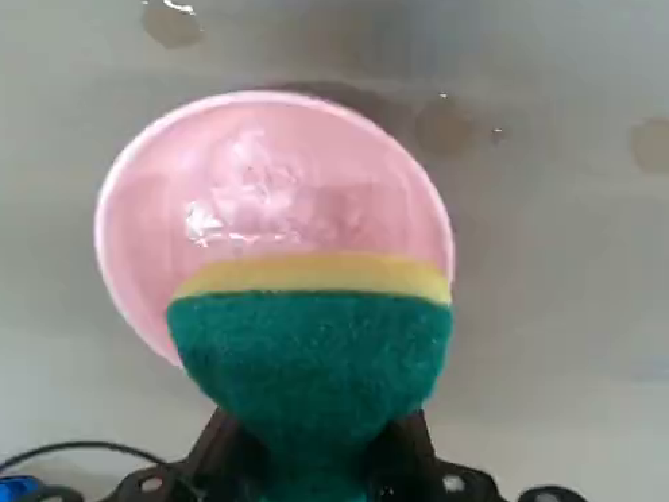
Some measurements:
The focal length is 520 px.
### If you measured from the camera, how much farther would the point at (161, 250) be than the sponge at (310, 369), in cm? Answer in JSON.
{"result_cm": 10.0}

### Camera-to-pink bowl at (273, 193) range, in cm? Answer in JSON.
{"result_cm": 20.9}

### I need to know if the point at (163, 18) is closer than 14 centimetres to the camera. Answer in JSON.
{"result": false}

